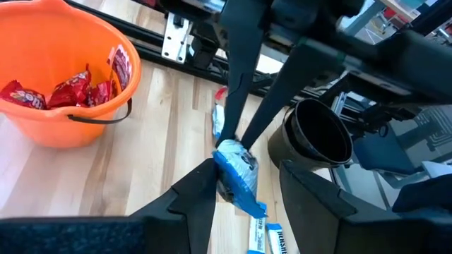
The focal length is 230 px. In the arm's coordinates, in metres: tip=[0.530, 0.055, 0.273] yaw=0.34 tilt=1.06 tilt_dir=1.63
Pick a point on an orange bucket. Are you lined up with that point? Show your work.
Orange bucket: pixel (57, 39)
Spot straight below the gripper: (249, 168)
Gap right in the image: about -0.183 m
Gap up in the image: about 0.228 m
Image right, in the arm's axes = (cos(yaw), sin(yaw)) = (cos(0.34), sin(0.34)) = (0.943, 0.333)
Image up, in the arm's axes = (-sin(yaw), cos(yaw)) = (-0.333, 0.943)
Move = gap right * image right + gap up * image up = -0.183 * (0.943, 0.333) + 0.228 * (-0.333, 0.943) = (-0.248, 0.154) m
Target = tip + move = (0.530, 0.055) + (-0.248, 0.154) = (0.282, 0.209) m
Length of the move = sqrt((-0.248)^2 + 0.154^2) = 0.292 m
Lined up (within 0.02 m)? 0.292 >= 0.02, so no
